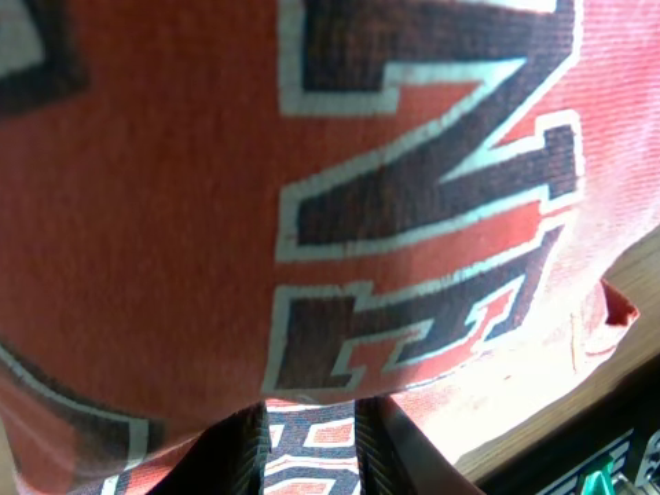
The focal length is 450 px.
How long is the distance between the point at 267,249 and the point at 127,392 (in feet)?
0.111

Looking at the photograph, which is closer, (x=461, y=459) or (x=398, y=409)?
(x=398, y=409)

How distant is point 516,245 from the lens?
0.270ft

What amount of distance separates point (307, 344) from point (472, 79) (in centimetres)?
4.6

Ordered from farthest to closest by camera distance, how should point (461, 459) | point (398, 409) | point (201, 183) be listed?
point (461, 459)
point (398, 409)
point (201, 183)

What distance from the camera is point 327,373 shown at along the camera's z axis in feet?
0.247

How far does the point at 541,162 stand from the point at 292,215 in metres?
0.045

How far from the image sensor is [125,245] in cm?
5.6

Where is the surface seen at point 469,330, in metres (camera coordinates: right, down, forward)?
(0.027, 0.016, 0.086)

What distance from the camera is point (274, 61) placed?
51 millimetres

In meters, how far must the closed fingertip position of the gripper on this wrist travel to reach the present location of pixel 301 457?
0.050

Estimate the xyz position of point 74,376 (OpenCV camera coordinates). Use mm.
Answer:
(-39, 20, 67)

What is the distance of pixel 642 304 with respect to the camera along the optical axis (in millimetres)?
246

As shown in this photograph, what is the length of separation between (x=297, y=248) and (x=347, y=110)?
1.9 centimetres

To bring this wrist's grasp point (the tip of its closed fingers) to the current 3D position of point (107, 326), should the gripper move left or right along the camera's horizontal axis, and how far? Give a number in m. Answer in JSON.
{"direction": "left", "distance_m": 0.027}

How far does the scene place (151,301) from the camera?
6.1cm

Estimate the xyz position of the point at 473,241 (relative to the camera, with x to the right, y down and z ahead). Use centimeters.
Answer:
(2.4, -0.1, 7.5)

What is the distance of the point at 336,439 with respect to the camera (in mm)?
137

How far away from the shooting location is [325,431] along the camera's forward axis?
13.3 centimetres

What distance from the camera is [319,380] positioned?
0.248ft

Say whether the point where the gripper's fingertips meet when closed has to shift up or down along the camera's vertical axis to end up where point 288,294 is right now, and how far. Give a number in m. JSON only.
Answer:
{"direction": "up", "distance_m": 0.027}

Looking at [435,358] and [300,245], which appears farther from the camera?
[435,358]

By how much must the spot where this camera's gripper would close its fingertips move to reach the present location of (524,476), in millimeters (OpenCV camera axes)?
(120, 101, 171)

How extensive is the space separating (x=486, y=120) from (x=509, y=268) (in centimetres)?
3.1

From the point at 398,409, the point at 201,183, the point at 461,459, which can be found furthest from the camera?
the point at 461,459

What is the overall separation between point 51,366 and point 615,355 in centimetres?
28.7

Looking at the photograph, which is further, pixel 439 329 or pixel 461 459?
pixel 461 459
